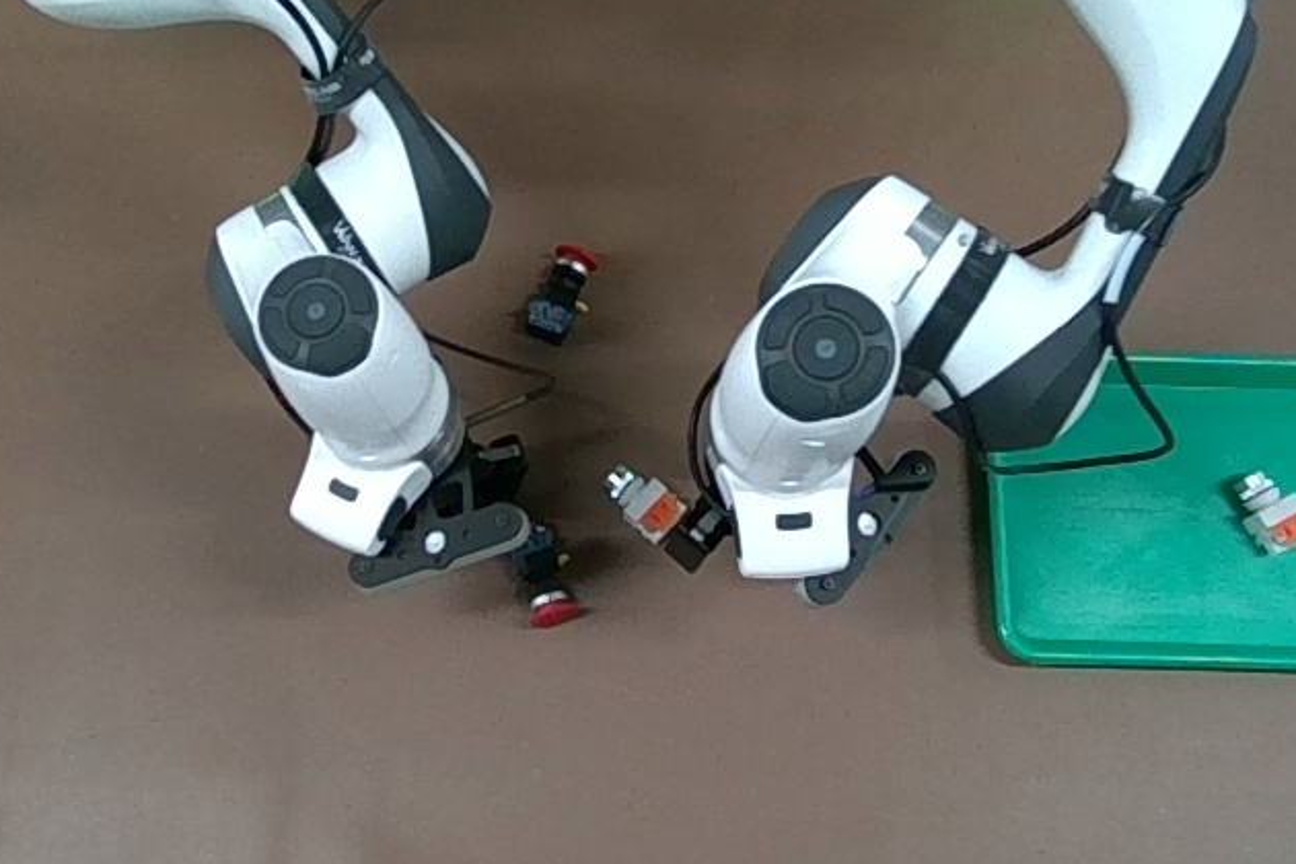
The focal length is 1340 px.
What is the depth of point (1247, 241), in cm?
115.6
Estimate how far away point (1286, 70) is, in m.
1.22
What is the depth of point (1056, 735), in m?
1.02
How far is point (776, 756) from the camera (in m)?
1.01
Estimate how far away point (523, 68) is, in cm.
122.6
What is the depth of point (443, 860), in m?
0.99
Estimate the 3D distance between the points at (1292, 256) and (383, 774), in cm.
87.2
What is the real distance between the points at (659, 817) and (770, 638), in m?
0.16
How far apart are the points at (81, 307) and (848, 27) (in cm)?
73.1
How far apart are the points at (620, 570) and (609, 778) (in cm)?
15.8
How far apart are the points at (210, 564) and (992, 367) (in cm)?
65.5
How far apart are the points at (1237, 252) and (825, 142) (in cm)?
36.2
